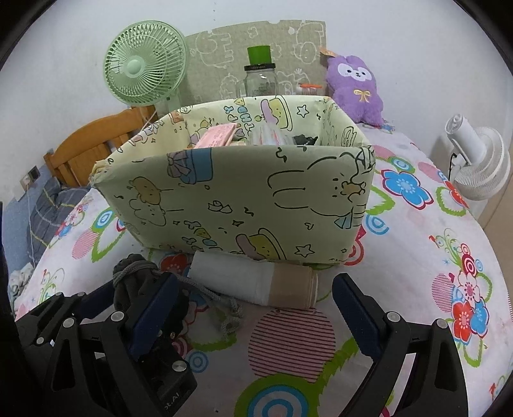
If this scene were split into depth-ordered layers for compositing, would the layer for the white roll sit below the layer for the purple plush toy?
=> no
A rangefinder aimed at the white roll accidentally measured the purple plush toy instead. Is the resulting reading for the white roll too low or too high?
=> too high
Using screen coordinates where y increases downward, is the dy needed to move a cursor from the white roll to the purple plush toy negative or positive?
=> negative
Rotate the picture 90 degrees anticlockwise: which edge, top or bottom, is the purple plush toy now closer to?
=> top
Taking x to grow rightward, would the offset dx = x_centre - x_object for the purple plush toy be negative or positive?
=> negative
